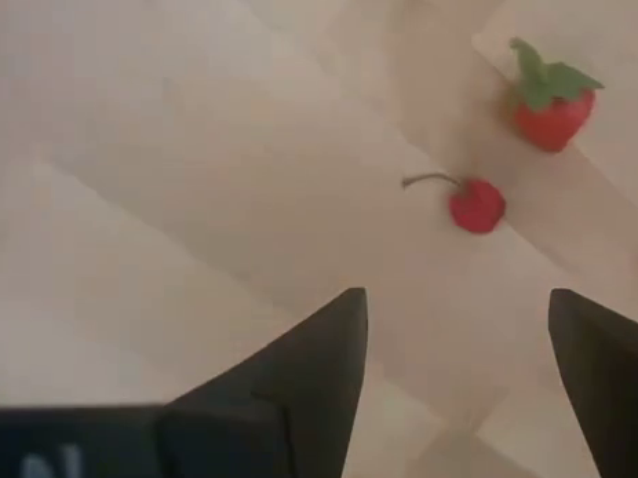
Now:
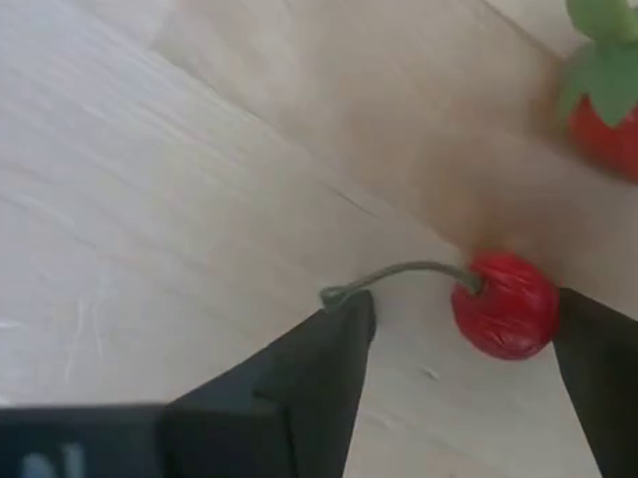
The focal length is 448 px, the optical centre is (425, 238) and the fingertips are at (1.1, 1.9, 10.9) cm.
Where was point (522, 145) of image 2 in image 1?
[489, 123]
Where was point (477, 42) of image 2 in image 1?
[473, 69]
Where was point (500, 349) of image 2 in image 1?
[472, 226]
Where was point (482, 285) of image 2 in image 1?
[465, 190]
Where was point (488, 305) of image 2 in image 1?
[468, 201]
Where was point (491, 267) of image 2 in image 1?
[471, 181]
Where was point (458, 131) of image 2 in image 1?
[457, 112]
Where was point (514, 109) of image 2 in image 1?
[487, 104]
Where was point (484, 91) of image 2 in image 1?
[473, 94]
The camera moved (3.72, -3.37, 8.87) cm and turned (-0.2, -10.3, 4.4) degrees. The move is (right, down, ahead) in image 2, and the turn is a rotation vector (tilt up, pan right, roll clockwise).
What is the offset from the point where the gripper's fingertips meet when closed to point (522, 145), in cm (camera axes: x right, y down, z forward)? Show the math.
Match in image 1: (489, 123)
Lens distortion: small
Corrected for the turn = (489, 123) rotated by (0.2, 10.3, -4.4) degrees = (565, 109)
Parallax in x = 565 - 522 = 43 px
Pixels from centre = 565 - 425 = 140 px
Depth = (focal length * move right - pixels from centre * move ahead) / parallax = (448 * 3.72 - 140 * 8.87) / 43 = (1666.56 - 1241.8) / 43 = 424.76 / 43 = 9.9 cm
Right of the camera = (x - centre x) * depth / focal length = (522 - 425) * 9.9 / 448 = 2.1 cm
Down from the camera = (y - centre y) * depth / focal length = (145 - 238) * 9.9 / 448 = -2.1 cm
From the fingertips = (right, down, depth) - fingertips = (2.1, -2.1, 9.9) - (1.1, 1.9, 10.9) = (1.0, -4.0, -1.0) cm
Between the fingers? no
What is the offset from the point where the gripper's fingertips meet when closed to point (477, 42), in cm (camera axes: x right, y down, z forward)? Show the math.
Match in image 1: (473, 69)
Lens distortion: small
Corrected for the turn = (473, 69) rotated by (0.2, 10.3, -4.4) degrees = (543, 55)
Parallax in x = 543 - 477 = 66 px
Pixels from centre = 543 - 425 = 118 px
Depth = (focal length * move right - pixels from centre * move ahead) / parallax = (448 * 3.72 - 118 * 8.87) / 66 = (1666.56 - 1046.66) / 66 = 619.9 / 66 = 9.4 cm
Right of the camera = (x - centre x) * depth / focal length = (477 - 425) * 9.4 / 448 = 1.1 cm
Down from the camera = (y - centre y) * depth / focal length = (42 - 238) * 9.4 / 448 = -4.1 cm
From the fingertips = (right, down, depth) - fingertips = (1.1, -4.1, 9.4) - (1.1, 1.9, 10.9) = (0.0, -6.0, -1.5) cm
Between the fingers? no
